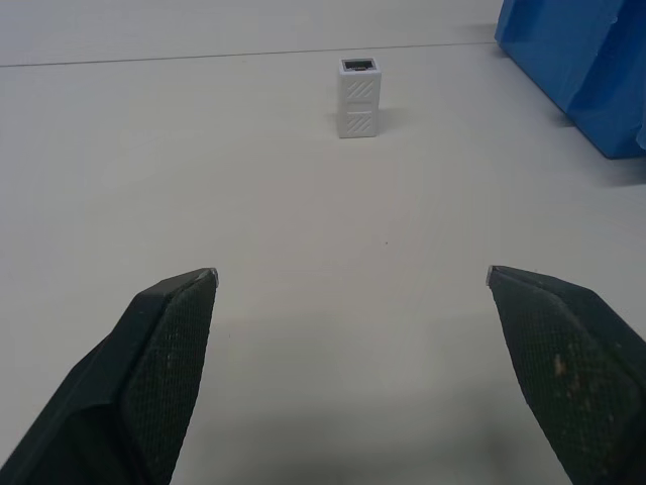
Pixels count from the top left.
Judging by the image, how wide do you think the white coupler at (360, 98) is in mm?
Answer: 21
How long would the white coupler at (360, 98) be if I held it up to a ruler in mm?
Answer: 39
